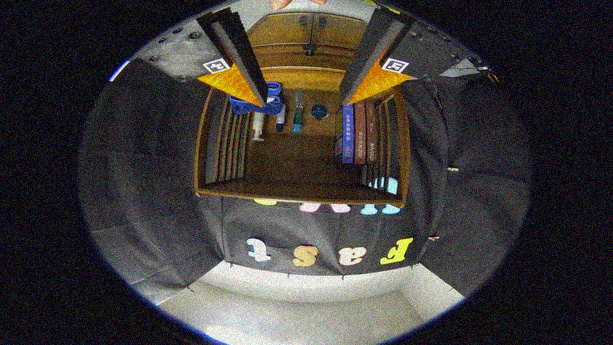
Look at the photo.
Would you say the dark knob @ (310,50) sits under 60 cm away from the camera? Yes.
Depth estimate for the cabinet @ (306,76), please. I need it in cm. 38.0
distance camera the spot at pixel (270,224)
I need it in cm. 111.5
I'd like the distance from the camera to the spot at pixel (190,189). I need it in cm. 84.6
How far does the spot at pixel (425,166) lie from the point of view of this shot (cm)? 96.3
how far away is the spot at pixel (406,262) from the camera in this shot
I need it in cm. 109.4
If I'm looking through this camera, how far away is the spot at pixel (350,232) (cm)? 108.5
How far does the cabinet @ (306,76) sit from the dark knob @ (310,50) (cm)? 9.7
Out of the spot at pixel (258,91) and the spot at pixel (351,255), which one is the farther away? spot at pixel (351,255)
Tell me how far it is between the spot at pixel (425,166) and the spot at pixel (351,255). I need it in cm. 107.6
